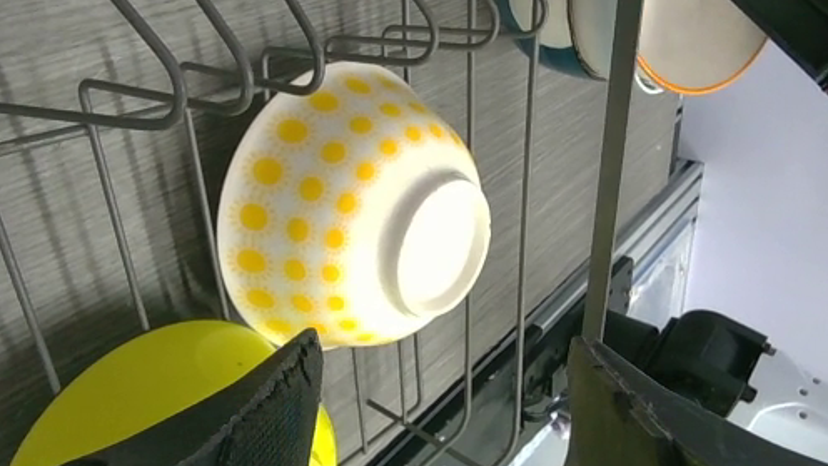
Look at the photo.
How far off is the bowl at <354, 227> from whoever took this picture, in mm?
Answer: Looks like 219 millimetres.
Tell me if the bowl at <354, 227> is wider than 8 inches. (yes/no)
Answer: No.
